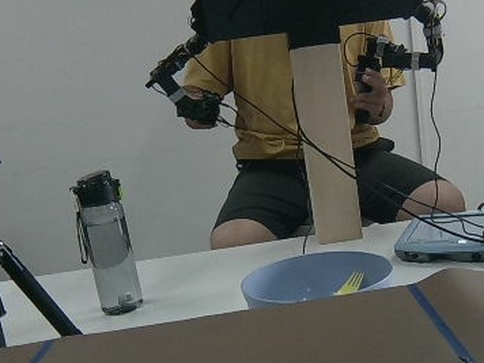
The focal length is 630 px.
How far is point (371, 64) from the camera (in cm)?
144.7
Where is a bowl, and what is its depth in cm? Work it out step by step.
Position in the image: (303, 278)
Opposite edges: (241, 288), (391, 263)
Size in pixels = sqrt((391 - 241)^2 + (288 - 263)^2) = 152 px
Actual size ≈ 19.7 cm
Distance = focal length * actual size / size in pixels = 630 * 19.7 / 152 = 81.7 cm
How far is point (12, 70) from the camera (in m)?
2.286
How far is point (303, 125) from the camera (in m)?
1.248
